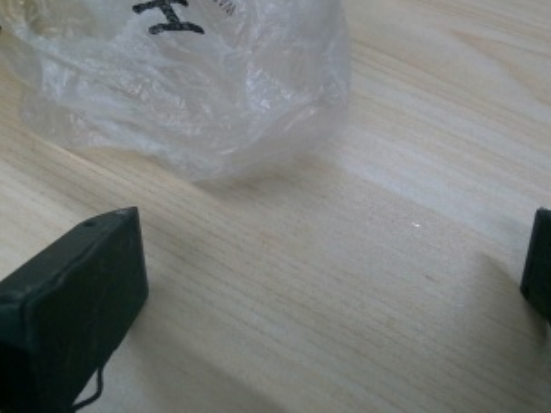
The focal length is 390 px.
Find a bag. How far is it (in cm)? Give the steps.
Position in the image: (185, 71)
Edges: (20, 78), (348, 78)
Size in the image = 348 − 20 = 328 px
Physical size ≈ 8.0 cm
Distance = focal length × physical size ÷ size in the image = 390 × 8.0 ÷ 328 = 9.5 cm
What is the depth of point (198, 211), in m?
0.109
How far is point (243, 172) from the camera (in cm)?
11.2
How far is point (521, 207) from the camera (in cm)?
10.9
